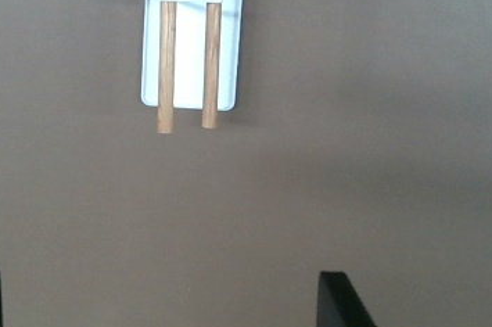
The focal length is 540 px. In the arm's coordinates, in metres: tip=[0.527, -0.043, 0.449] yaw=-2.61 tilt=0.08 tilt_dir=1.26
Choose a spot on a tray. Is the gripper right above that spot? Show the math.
Tray: at (190, 43)
Where the gripper would land: (204, 112)
Error right in the image ≈ -0.017 m
Error up in the image ≈ 0.063 m
Image right, in the arm's axes = (cos(yaw), sin(yaw)) = (cos(-2.61), sin(-2.61)) = (-0.862, -0.507)
Image up, in the arm's axes = (-sin(yaw), cos(yaw)) = (0.507, -0.862)
Move = error right × image right + error up × image up = -0.017 × (-0.862, -0.507) + 0.063 × (0.507, -0.862) = (0.047, -0.046) m
New position = tip + move = (0.527, -0.043) + (0.047, -0.046) = (0.574, -0.089) m
Distance to move = √(0.047² + (-0.046)²) = 0.066 m
Lined up (within 0.02 m)? 0.066 ≥ 0.02, so no
